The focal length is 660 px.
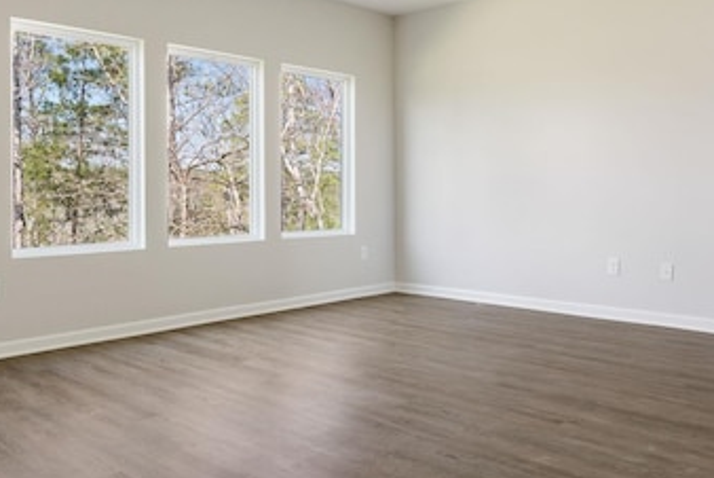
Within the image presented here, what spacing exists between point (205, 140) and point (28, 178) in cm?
142

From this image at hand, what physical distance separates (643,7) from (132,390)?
460 cm

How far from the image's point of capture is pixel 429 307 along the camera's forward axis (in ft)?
19.7

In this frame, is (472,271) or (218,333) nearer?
(218,333)

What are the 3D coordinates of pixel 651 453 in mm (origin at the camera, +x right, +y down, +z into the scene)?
(1198, 862, 2683)

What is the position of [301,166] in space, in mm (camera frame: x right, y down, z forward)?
(-523, -703, 6190)

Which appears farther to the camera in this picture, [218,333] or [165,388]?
[218,333]

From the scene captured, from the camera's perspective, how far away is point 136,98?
493 centimetres

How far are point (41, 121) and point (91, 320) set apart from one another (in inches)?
56.1

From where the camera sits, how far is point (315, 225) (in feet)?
20.8

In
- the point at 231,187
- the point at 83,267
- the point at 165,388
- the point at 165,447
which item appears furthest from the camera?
the point at 231,187

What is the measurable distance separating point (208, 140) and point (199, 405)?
2.71 meters

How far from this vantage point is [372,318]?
5.53m

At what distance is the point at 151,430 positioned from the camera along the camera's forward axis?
3.02 m

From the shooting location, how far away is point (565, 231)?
5.62 m

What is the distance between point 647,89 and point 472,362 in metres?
2.70

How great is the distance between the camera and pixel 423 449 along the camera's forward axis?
9.08 ft

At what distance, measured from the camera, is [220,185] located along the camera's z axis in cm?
557

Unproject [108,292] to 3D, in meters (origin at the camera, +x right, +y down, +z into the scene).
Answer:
(-1.78, 0.37, 4.83)

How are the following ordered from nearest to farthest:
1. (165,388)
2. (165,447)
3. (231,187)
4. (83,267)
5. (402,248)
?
(165,447)
(165,388)
(83,267)
(231,187)
(402,248)

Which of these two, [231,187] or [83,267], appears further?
[231,187]

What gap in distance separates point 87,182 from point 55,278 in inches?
27.9

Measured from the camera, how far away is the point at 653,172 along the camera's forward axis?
5.09m
